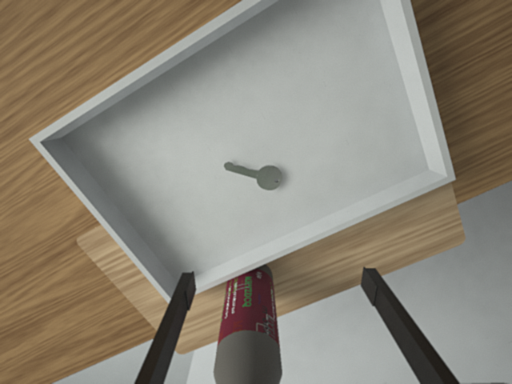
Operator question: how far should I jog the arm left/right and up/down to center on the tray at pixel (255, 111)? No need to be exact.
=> Left 12 mm; up 84 mm
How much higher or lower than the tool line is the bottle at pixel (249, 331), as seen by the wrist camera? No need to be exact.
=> Down 74 mm
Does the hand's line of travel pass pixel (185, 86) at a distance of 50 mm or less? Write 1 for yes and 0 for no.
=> 0
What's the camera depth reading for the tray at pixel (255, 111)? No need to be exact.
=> Approx. 215 mm
